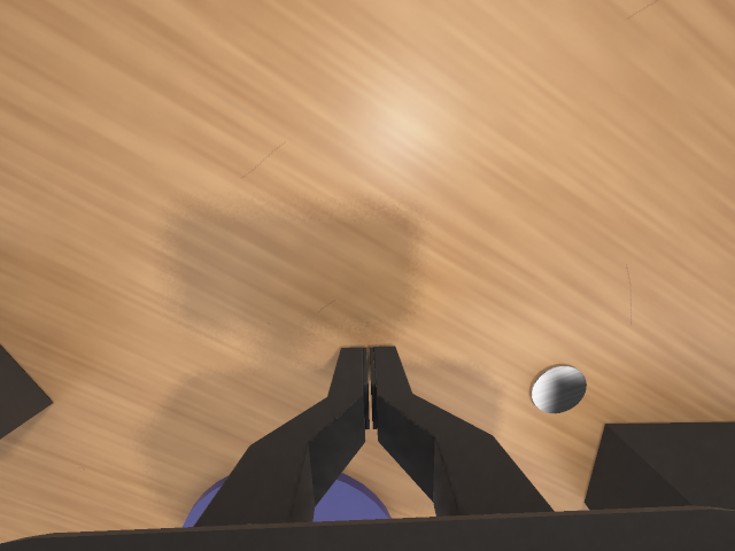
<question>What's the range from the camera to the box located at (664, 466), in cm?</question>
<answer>The camera is 10.6 cm from the box located at (664, 466).</answer>
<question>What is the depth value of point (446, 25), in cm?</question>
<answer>Its depth is about 8.6 cm.</answer>
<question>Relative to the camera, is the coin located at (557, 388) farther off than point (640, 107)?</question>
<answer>Yes.</answer>
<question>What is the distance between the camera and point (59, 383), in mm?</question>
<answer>114 mm from the camera.</answer>
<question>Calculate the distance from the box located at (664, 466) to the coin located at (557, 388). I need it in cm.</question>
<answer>Around 4.0 cm, point to point.</answer>
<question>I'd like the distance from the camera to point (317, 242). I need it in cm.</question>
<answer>10.2 cm or so.</answer>
